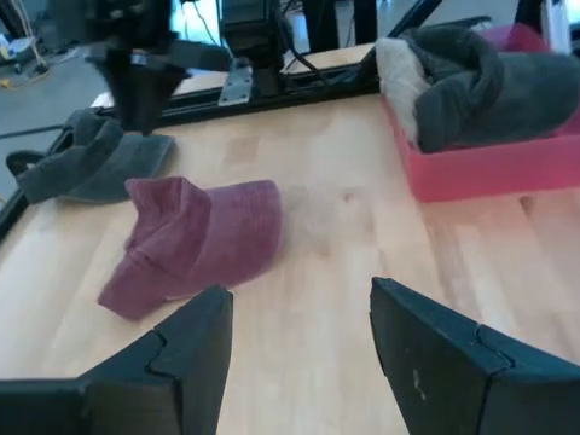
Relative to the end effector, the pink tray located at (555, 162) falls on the right.
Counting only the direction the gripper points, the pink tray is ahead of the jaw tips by 270 mm.
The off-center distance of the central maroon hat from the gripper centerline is 69 mm to the left.
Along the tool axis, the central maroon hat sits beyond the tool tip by 262 mm.
